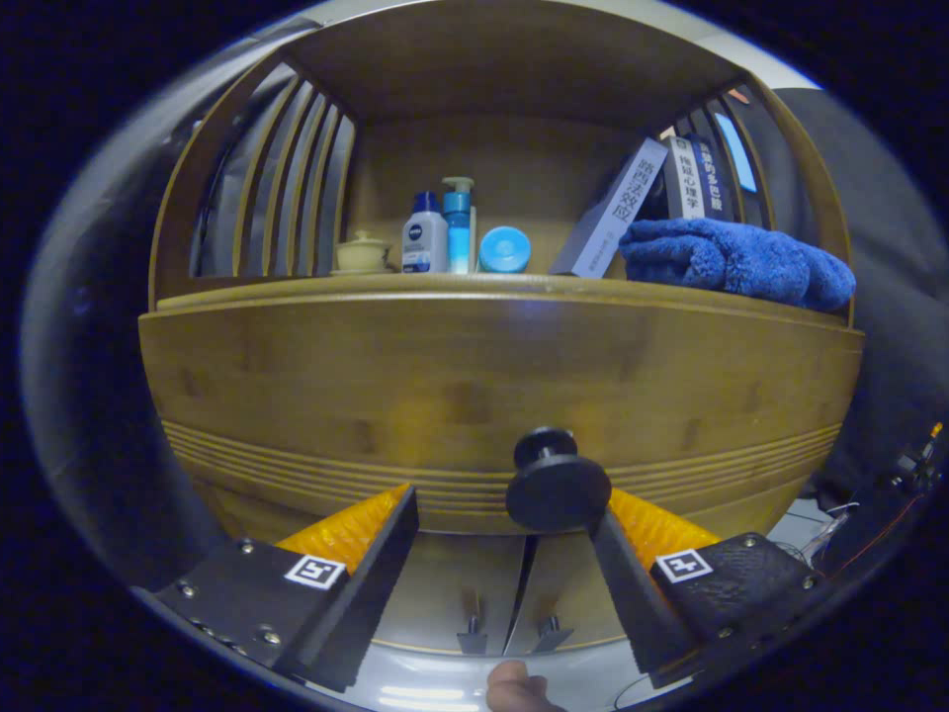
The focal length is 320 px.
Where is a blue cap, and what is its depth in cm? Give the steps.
Location: (504, 245)
Endpoints: (479, 249), (531, 249)
Span in pixels = 531 - 479 = 52 px
True span ~ 3.0 cm
Depth = focal length * true span / span in pixels = 320 * 3.0 / 52 = 18.5 cm
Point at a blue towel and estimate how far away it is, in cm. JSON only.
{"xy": [736, 258], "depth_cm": 13.6}
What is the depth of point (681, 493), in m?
0.160
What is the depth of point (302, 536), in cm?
8.3
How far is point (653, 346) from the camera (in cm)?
13.3
